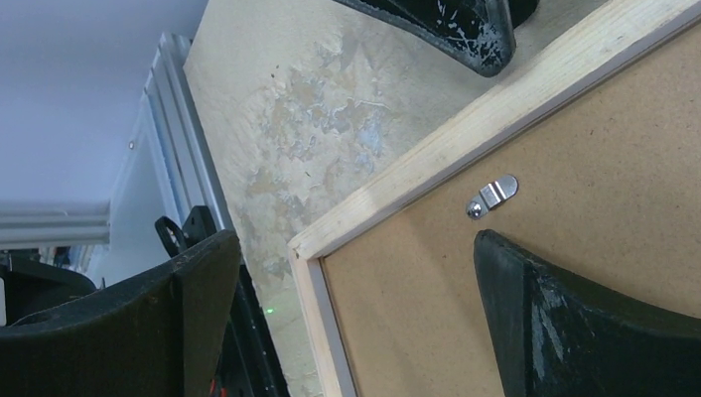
the surface at (129, 339) or the surface at (331, 220) farther away: surface at (331, 220)
the surface at (596, 221) distance from viewpoint (cm): 12.9
greater camera distance (the surface at (432, 32), the surface at (270, 170)): surface at (270, 170)
